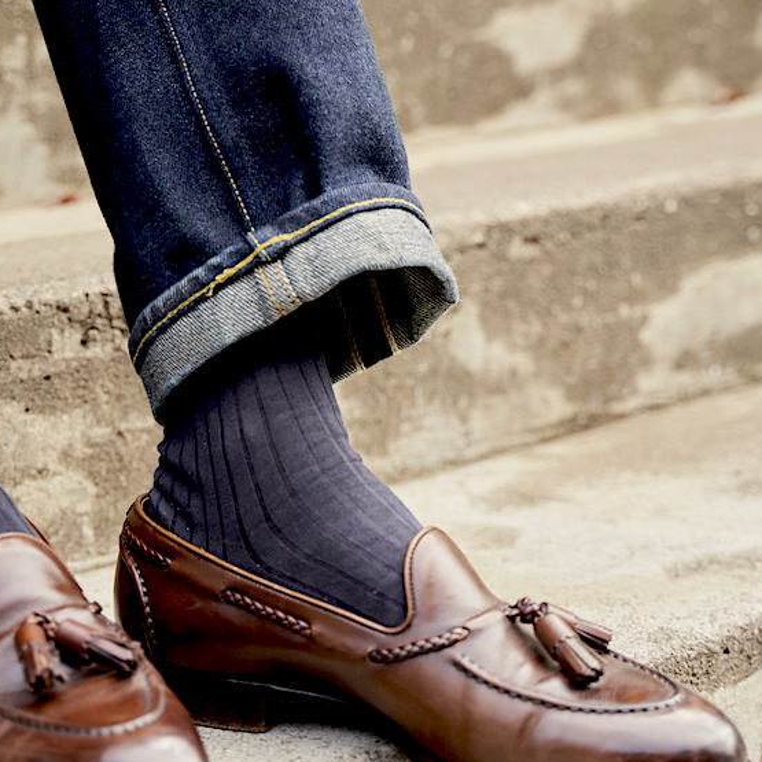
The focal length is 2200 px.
Query: Q: distance between the rolled denim cuff located at (x=309, y=273) and the polished leather upper located at (x=429, y=670) (cm)? Format: JSON
Result: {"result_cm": 17.2}
Query: From where this photo was taken, how far away is the shoe sole located at (x=359, y=714) (cm)? Format: JSON
Result: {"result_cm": 93.8}
Query: distance camera the rolled denim cuff located at (x=309, y=273)
(in cm) Format: JSON
Result: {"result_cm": 93.4}
Query: Based on this photo, what's the distance between the spot at (x=386, y=614) and the shoe sole located at (x=359, y=714) (cm)? Format: JSON
Result: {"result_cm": 5.6}
Query: Which sits in front relative to the camera, the spot at (x=192, y=536) or the spot at (x=95, y=755)? Format: JSON
Result: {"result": "spot at (x=95, y=755)"}
Query: Straight-line distance, the spot at (x=95, y=755) to the spot at (x=192, y=536) (cm)? Format: JSON
Result: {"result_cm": 14.7}
Query: I need to know: is the polished leather upper located at (x=429, y=670) over 140cm from the camera? Format: JSON
Result: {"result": false}
Query: Find the depth of the spot at (x=394, y=630). (in cm) Format: JSON
Result: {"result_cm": 90.7}
